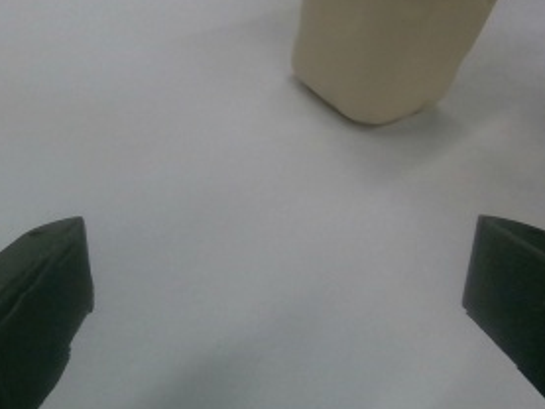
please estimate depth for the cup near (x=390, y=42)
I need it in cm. It's about 21.3 centimeters away.
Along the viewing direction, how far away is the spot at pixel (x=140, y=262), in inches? Approximately 6.6 inches.
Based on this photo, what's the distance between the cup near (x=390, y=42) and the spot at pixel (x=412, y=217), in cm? ~8.6 centimeters
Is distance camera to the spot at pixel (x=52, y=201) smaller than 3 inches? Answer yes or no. no
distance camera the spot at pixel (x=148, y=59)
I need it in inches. It's roughly 10.8 inches from the lens.
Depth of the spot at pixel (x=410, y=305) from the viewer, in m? 0.176 meters, roughly.
